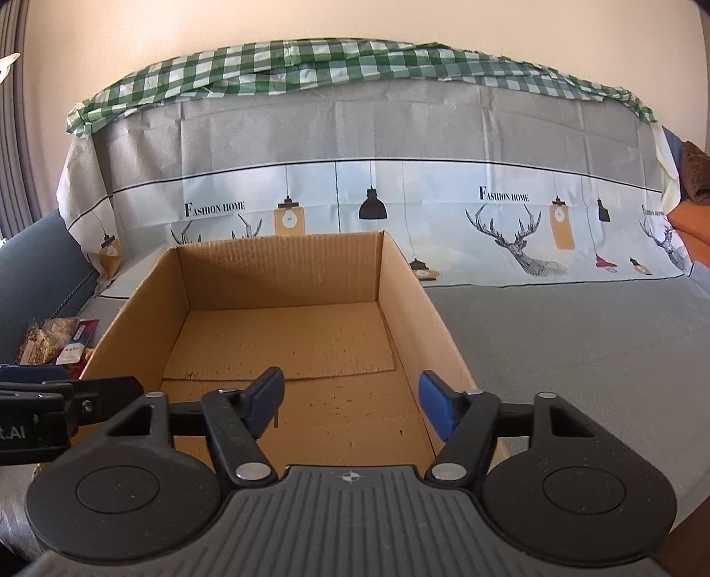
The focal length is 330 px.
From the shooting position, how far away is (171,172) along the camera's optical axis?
22.21 inches

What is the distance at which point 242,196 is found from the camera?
0.610 meters

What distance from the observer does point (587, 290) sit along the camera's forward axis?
1.670 ft

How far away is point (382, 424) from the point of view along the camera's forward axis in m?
0.281

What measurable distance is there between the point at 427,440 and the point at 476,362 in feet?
0.493

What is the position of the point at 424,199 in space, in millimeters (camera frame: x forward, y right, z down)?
(639, 147, -198)

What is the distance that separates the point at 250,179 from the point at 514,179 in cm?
55.8

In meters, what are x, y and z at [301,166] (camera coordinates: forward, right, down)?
(0.602, -0.095, -0.254)

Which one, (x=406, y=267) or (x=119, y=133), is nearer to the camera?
(x=406, y=267)

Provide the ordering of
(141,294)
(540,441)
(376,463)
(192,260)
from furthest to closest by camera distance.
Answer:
(192,260) → (141,294) → (376,463) → (540,441)

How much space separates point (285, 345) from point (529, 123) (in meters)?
0.704

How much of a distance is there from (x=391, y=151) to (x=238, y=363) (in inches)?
19.35

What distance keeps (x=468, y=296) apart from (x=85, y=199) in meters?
0.737

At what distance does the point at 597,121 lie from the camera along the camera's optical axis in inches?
24.10

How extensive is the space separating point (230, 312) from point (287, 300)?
8.0 cm

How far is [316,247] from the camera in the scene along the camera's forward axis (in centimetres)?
39.5

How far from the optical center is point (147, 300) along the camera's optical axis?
0.306 m

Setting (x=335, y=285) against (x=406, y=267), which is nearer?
(x=406, y=267)

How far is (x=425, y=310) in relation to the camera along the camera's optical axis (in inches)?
10.58

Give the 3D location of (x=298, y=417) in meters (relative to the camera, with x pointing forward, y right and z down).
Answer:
(0.292, -0.049, 0.111)

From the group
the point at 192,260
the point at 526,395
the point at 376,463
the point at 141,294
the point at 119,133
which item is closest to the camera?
the point at 376,463

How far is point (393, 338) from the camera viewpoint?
37.4 centimetres

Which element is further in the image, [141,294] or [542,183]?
[542,183]
